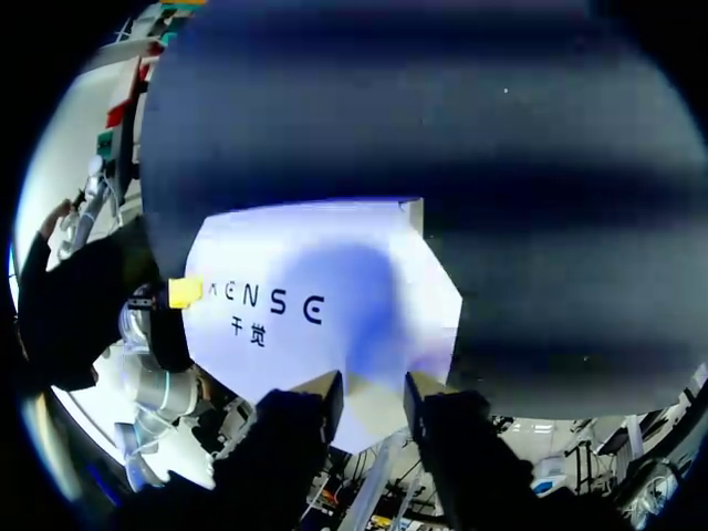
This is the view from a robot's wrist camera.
- I'd like to know how much farther the spot at (199, 316) is than the spot at (500, 177) from where the camera is.
- 6.2 centimeters
- I'd like the distance from the camera to the spot at (481, 155).
- 11.4 centimeters
- If you measured straight from the spot at (377, 247) to the spot at (222, 195) with a ruler, what would you get?
- 21.7 centimeters
- Let me know the depth of the spot at (541, 378).
- 15.7 centimeters
